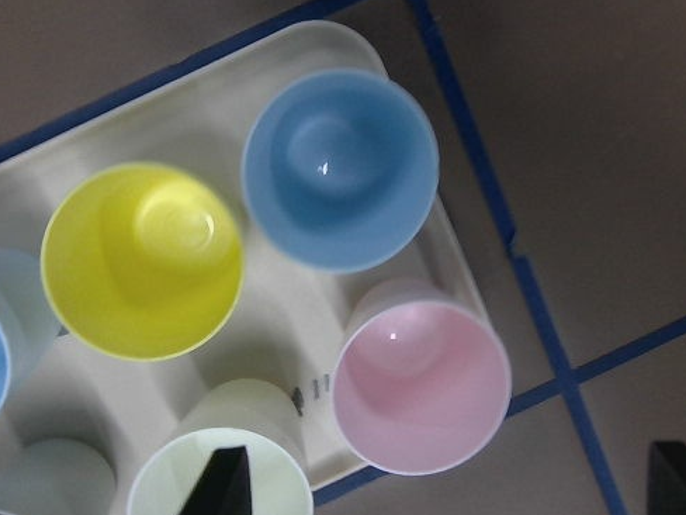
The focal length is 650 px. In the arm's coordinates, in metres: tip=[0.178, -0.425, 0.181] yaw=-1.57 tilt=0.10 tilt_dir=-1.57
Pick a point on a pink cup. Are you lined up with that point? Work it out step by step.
Pink cup: pixel (423, 379)
Going straight down, the gripper lands at: (384, 291)
Gap right in the image ≈ 0.018 m
Gap up in the image ≈ -0.044 m
Image right, in the arm's axes = (cos(yaw), sin(yaw)) = (cos(-1.57), sin(-1.57)) = (0.001, -1.000)
Image up, in the arm's axes = (-sin(yaw), cos(yaw)) = (1.000, 0.001)
Move = gap right · image right + gap up · image up = 0.018 · (0.001, -1.000) + (-0.044) · (1.000, 0.001) = (-0.044, -0.018) m
New position = tip + move = (0.178, -0.425) + (-0.044, -0.018) = (0.134, -0.443) m
Distance to move = √((-0.044)² + (-0.018)²) = 0.048 m
Lined up (within 0.02 m)? 0.048 ≥ 0.02, so no
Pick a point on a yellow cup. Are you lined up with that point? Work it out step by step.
Yellow cup: pixel (142, 255)
Going straight down, the gripper lands at: (384, 291)
Gap right in the image ≈ -0.121 m
Gap up in the image ≈ 0.025 m
Image right, in the arm's axes = (cos(yaw), sin(yaw)) = (cos(-1.57), sin(-1.57)) = (0.001, -1.000)
Image up, in the arm's axes = (-sin(yaw), cos(yaw)) = (1.000, 0.001)
Move = gap right · image right + gap up · image up = -0.121 · (0.001, -1.000) + 0.025 · (1.000, 0.001) = (0.025, 0.121) m
New position = tip + move = (0.178, -0.425) + (0.025, 0.121) = (0.203, -0.304) m
Distance to move = √(0.025² + 0.121²) = 0.124 m
Lined up (within 0.02 m)? 0.124 ≥ 0.02, so no
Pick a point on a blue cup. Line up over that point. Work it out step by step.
Blue cup: pixel (339, 165)
Going straight down, the gripper lands at: (384, 291)
Gap right in the image ≈ -0.022 m
Gap up in the image ≈ 0.068 m
Image right, in the arm's axes = (cos(yaw), sin(yaw)) = (cos(-1.57), sin(-1.57)) = (0.001, -1.000)
Image up, in the arm's axes = (-sin(yaw), cos(yaw)) = (1.000, 0.001)
Move = gap right · image right + gap up · image up = -0.022 · (0.001, -1.000) + 0.068 · (1.000, 0.001) = (0.068, 0.022) m
New position = tip + move = (0.178, -0.425) + (0.068, 0.022) = (0.246, -0.403) m
Distance to move = √(0.068² + 0.022²) = 0.071 m
Lined up already (within 0.02 m)? 0.071 ≥ 0.02, so no
